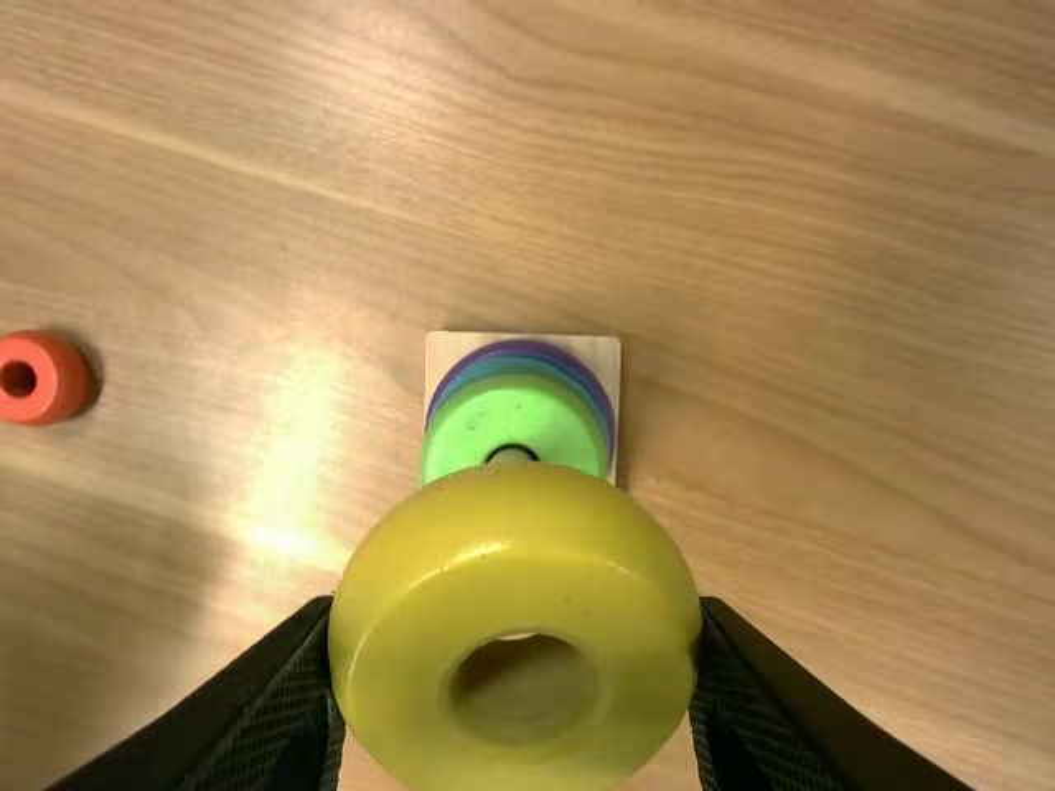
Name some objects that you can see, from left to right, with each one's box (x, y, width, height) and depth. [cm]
1. red ring: [0, 331, 89, 94]; 27.9 cm
2. green ring: [420, 374, 188, 110]; 20.1 cm
3. purple ring: [427, 339, 188, 99]; 24.8 cm
4. blue ring: [429, 353, 186, 107]; 22.8 cm

